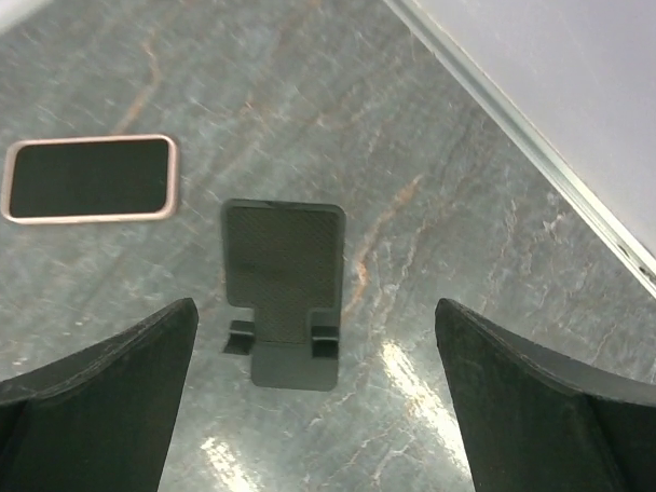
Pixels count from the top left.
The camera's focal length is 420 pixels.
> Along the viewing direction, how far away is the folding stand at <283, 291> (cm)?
around 24.5 centimetres
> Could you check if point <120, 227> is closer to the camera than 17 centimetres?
no
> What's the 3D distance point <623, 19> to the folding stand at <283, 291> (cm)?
around 28.8 centimetres
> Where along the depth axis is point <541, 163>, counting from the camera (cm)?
around 36.7 centimetres
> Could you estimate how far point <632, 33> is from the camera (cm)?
around 28.4 centimetres
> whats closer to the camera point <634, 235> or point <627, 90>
point <627, 90>
